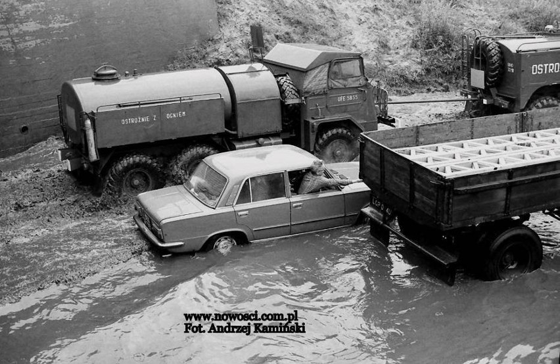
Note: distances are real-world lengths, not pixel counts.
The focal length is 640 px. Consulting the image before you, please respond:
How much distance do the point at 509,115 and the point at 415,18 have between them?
1168 centimetres

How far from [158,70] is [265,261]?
9089 millimetres

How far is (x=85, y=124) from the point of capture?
35.2ft

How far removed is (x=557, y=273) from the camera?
8391mm

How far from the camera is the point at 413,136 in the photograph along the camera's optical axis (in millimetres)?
9555

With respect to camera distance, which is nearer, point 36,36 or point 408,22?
point 36,36

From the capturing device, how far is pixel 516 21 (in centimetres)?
2175

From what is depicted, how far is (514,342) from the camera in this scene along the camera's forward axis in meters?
7.00

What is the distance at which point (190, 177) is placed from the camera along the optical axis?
32.4 ft

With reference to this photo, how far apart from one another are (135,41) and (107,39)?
29.5 inches

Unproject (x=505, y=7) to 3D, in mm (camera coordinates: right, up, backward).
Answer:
(7842, 6062, -22375)

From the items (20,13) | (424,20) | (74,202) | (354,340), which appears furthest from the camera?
(424,20)

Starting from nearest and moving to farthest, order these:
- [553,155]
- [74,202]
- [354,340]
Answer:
[354,340]
[553,155]
[74,202]

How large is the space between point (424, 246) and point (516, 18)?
16.2m

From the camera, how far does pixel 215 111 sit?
11.5 meters

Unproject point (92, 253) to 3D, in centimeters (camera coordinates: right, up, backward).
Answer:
(-265, -101, -909)

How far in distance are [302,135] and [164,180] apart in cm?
280

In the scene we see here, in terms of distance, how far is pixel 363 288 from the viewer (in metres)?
8.18

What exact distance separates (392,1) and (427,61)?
2954mm

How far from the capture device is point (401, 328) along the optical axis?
23.9ft

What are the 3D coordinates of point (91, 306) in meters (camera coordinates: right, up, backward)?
(-2.26, -1.49, -7.69)

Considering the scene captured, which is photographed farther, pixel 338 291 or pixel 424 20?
pixel 424 20

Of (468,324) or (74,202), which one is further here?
(74,202)
